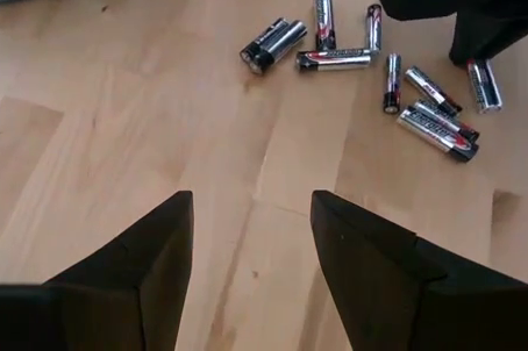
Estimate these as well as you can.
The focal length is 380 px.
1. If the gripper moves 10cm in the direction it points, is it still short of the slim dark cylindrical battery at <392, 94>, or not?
yes
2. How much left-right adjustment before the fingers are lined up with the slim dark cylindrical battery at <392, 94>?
106mm to the right
